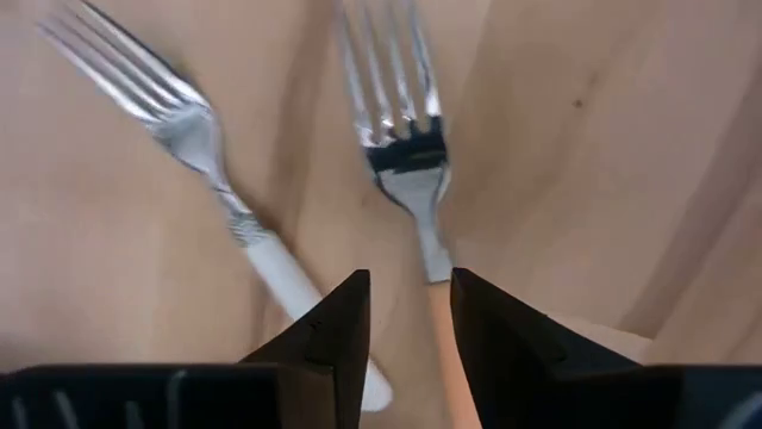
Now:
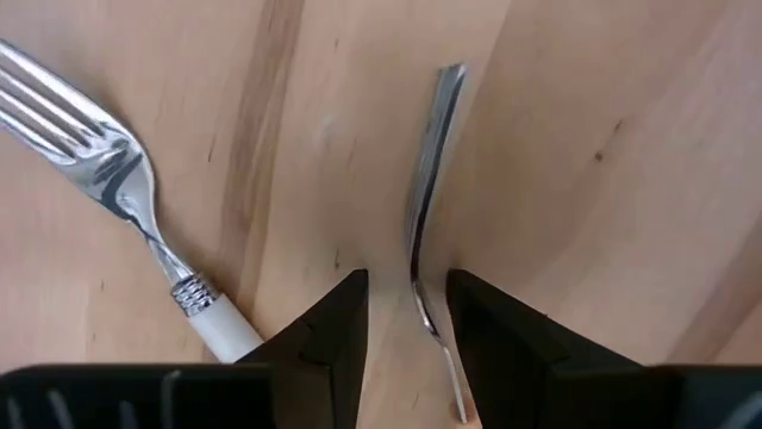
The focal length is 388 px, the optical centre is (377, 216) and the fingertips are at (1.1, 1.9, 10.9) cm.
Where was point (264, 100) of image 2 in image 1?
[308, 62]
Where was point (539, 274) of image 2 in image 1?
[530, 211]
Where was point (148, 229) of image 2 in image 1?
[214, 178]
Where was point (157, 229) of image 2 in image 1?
[221, 177]
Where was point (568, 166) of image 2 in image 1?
[553, 112]
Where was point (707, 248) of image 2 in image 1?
[673, 181]
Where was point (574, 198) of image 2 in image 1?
[559, 140]
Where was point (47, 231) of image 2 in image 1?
[133, 182]
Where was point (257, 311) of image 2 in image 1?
[299, 243]
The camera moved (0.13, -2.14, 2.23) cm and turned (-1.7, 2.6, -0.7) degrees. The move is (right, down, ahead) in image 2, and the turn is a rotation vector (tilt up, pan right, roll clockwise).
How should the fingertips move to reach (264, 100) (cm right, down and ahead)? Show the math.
In image 1: (308, 62)
Lens distortion: small
Corrected for the turn = (308, 62) rotated by (1.7, -2.6, 0.7) degrees = (291, 46)
Shift in y = 46 - 100 = -54 px
Pixels from centre = 46 - 216 = -170 px
Depth = (focal length × move down - pixels from centre × move ahead) / shift = (388 × (-2.14) - (-170) × 2.23) / (-54) = (-830.32 - (-379.1)) / (-54) = -451.22 / (-54) = 8.4 cm
Right of the camera = (x - centre x) × depth / focal length = (264 - 377) × 8.4 / 388 = -2.4 cm
Down from the camera = (y - centre y) × depth / focal length = (100 - 216) × 8.4 / 388 = -2.5 cm
From the fingertips = (right, down, depth) - fingertips = (-2.4, -2.5, 8.4) - (1.1, 1.9, 10.9) = (-3.5, -4.4, -2.5) cm
Would the fingertips close on that exact spot? no
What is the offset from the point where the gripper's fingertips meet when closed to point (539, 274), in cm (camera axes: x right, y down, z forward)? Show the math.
In image 1: (530, 211)
Lens distortion: small
Corrected for the turn = (530, 211) rotated by (1.7, -2.6, 0.7) degrees = (510, 201)
Shift in y = 201 - 274 = -73 px
Pixels from centre = 201 - 216 = -15 px
Depth = (focal length × move down - pixels from centre × move ahead) / shift = (388 × (-2.14) - (-15) × 2.23) / (-73) = (-830.32 - (-33.45)) / (-73) = -796.87 / (-73) = 10.9 cm
Right of the camera = (x - centre x) × depth / focal length = (539 - 377) × 10.9 / 388 = 4.6 cm
Down from the camera = (y - centre y) × depth / focal length = (274 - 216) × 10.9 / 388 = 1.6 cm
From the fingertips = (right, down, depth) - fingertips = (4.6, 1.6, 10.9) - (1.1, 1.9, 10.9) = (3.5, -0.3, 0.0) cm
Would the fingertips close on that exact spot? maybe
